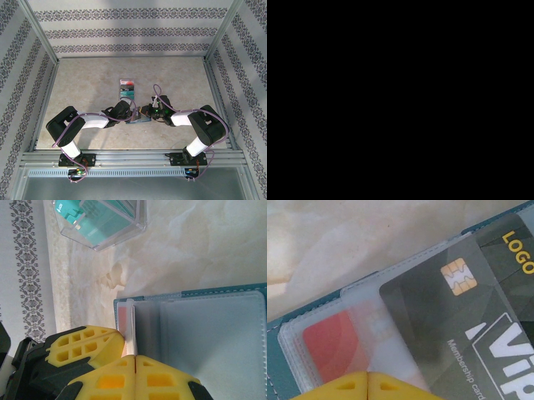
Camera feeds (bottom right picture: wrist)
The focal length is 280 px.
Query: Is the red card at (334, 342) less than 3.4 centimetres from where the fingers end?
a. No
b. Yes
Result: b. Yes
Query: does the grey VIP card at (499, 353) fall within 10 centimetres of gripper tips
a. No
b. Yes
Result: b. Yes
